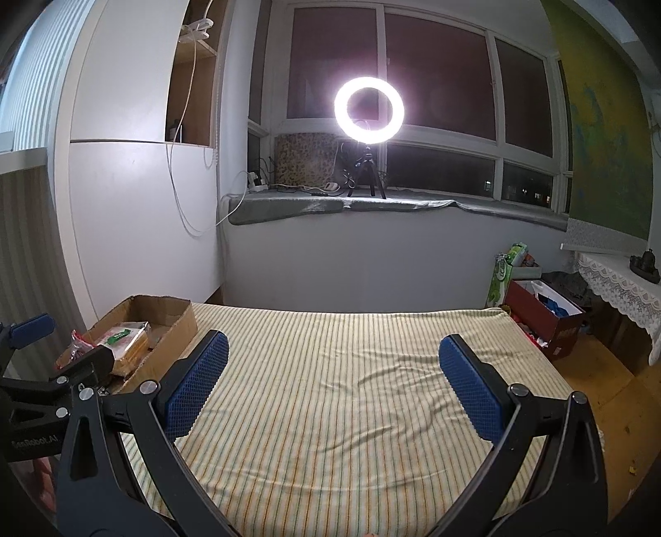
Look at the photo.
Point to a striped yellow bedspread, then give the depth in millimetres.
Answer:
column 339, row 372, 351 mm
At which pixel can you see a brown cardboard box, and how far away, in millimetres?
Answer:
column 165, row 308, 412 mm
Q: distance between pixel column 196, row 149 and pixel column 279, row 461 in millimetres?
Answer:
819 mm
